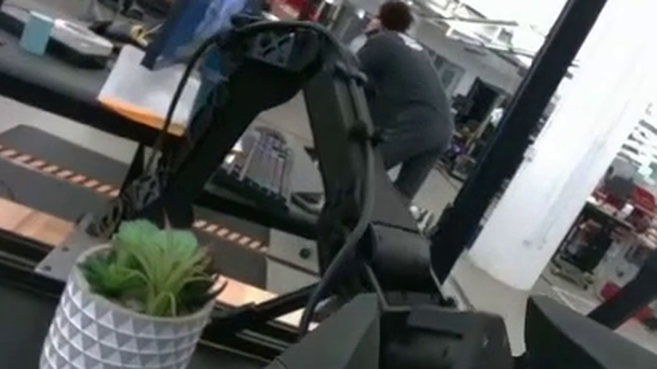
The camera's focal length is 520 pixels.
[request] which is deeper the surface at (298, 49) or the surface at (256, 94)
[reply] The surface at (256, 94).
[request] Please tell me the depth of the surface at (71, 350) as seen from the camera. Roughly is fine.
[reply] Roughly 48 centimeters.
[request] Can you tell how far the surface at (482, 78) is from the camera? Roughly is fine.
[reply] Roughly 496 centimeters.
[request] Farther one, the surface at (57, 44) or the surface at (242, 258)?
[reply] The surface at (242, 258).
